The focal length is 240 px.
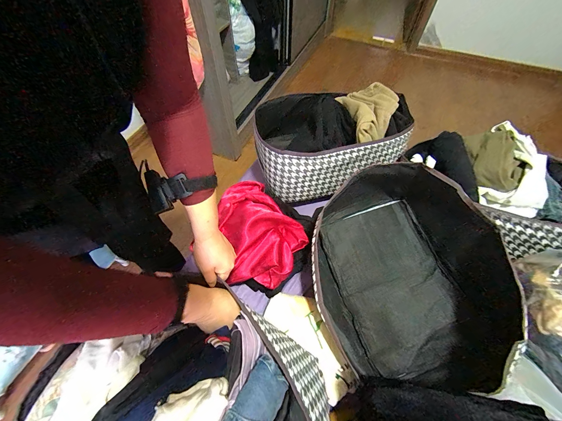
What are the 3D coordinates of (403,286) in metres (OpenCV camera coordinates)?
(0.318, 0.197, 0.628)

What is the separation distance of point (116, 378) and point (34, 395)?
135mm

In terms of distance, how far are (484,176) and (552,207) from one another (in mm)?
161

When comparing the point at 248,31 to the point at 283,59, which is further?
the point at 283,59

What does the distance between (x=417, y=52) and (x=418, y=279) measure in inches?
92.08

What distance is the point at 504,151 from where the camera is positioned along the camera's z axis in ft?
1.866

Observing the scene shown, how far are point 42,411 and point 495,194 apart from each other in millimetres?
969

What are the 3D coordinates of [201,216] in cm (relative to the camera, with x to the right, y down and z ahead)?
(-13.3, 1.0, 40.7)

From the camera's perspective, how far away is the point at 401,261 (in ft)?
2.138

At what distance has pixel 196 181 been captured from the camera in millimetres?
384

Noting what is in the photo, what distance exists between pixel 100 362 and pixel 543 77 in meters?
2.806

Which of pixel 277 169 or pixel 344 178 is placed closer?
pixel 277 169

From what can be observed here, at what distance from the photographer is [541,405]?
1.267 feet

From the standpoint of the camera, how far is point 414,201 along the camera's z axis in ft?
2.117

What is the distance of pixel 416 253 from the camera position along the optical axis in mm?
648

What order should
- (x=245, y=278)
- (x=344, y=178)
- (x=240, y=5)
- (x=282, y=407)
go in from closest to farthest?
1. (x=282, y=407)
2. (x=245, y=278)
3. (x=344, y=178)
4. (x=240, y=5)

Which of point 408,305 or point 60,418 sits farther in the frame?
point 408,305

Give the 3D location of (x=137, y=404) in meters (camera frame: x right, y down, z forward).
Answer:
(-0.215, 0.292, 0.365)

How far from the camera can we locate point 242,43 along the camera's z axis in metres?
1.539

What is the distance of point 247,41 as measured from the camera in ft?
5.076

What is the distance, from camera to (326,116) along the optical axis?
758mm

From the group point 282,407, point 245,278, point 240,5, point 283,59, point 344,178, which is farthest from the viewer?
point 283,59

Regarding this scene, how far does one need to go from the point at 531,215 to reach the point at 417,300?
1.050ft
